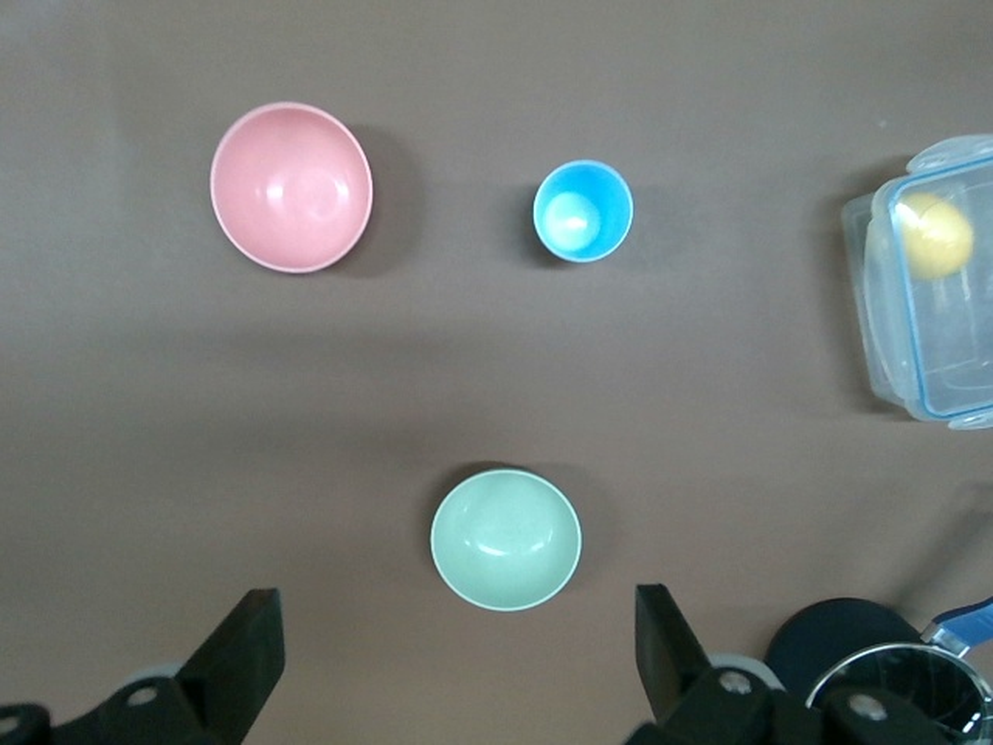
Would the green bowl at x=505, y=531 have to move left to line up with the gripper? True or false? true
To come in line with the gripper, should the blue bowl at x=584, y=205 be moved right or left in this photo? left
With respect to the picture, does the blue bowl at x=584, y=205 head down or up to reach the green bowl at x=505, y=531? down
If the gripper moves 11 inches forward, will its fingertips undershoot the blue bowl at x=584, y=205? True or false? true
